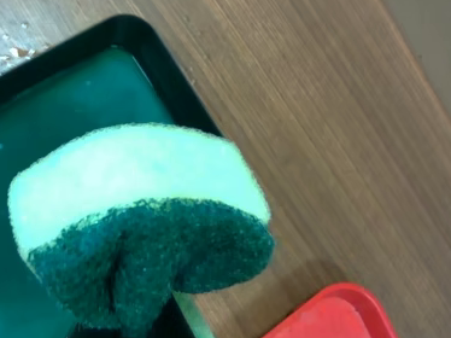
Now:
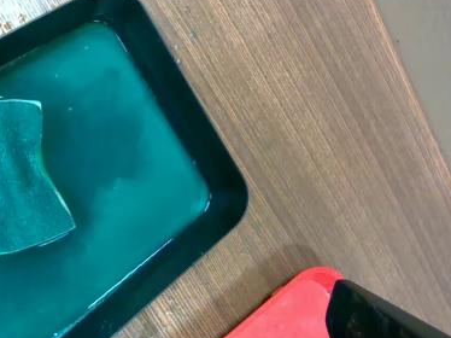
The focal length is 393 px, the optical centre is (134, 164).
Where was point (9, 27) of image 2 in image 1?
[35, 54]
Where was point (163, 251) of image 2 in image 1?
hidden
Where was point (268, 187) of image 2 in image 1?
[287, 202]
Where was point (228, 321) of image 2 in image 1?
[249, 337]
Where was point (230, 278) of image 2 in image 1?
[251, 292]
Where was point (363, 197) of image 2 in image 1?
[391, 213]
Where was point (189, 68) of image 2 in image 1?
[204, 87]
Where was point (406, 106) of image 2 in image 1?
[434, 121]
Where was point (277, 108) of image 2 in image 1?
[295, 124]
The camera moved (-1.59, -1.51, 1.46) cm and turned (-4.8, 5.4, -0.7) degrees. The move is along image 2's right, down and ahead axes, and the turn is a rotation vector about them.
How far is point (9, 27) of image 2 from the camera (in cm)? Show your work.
Match in image 1: (35, 54)
Lens distortion: small
Without the rotation = (35, 54) rotated by (4.8, -5.4, 0.7) degrees = (-7, 12)
Parallax in x = -7 − 9 = -16 px
Pixels from centre = -7 − 134 = -141 px
Depth = (focal length × move right − pixels from centre × move ahead) ÷ parallax = (393 × (-1.59) − (-141) × 1.46) ÷ (-16) = (-624.87 − (-205.86)) ÷ (-16) = -419.01 ÷ (-16) = 26.2 cm
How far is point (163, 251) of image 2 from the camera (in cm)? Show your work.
Match in image 1: hidden, so can't triangulate
Depth ≈ 29.5 cm
